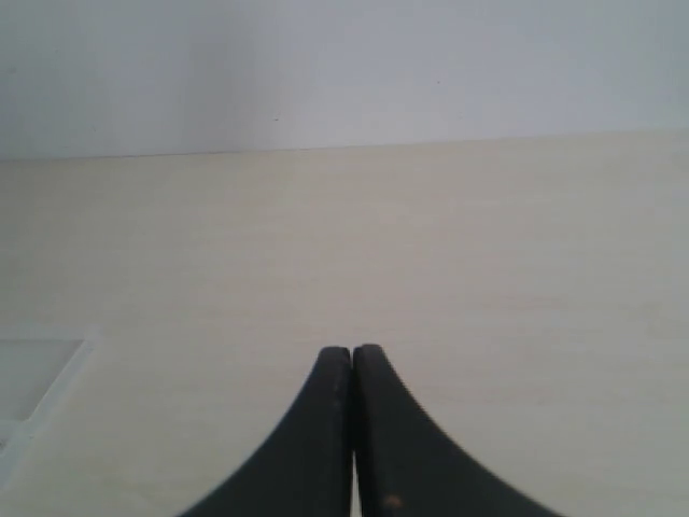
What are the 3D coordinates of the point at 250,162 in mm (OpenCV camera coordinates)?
(-116, -95, 663)

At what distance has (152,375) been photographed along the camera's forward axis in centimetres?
36.9

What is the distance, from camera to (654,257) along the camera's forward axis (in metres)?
0.449

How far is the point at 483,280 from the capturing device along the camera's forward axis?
437 mm

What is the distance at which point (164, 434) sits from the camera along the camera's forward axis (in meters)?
0.327

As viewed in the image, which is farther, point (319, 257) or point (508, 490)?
point (319, 257)

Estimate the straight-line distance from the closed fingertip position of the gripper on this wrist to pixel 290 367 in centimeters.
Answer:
25.6

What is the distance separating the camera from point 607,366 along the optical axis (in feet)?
1.158

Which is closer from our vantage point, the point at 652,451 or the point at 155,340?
the point at 652,451

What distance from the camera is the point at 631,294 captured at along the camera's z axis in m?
0.413

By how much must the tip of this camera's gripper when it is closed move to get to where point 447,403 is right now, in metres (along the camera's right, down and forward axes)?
(0.064, 0.070, 0.215)

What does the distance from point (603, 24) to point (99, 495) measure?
0.643 metres

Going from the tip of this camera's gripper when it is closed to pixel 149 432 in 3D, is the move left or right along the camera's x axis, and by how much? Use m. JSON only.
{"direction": "left", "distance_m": 0.121}

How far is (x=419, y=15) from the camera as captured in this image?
0.600 metres

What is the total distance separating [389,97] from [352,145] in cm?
7.8

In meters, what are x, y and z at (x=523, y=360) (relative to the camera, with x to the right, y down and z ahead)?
(0.122, 0.083, 0.361)

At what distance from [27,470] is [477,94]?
571mm

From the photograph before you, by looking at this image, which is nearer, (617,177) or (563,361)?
(563,361)

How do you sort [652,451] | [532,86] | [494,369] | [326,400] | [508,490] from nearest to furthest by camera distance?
[508,490] → [326,400] → [652,451] → [494,369] → [532,86]

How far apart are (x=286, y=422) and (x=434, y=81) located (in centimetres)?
60.7

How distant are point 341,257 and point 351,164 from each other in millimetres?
198

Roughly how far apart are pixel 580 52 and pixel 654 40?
0.079m

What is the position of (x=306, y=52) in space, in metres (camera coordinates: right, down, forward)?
(-0.043, -0.219, 0.628)

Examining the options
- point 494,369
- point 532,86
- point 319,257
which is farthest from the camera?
point 532,86

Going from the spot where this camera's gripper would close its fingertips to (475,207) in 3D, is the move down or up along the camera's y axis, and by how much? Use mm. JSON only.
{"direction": "up", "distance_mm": 65}

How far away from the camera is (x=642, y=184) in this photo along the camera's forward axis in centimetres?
55.6

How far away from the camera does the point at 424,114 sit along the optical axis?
0.662 metres
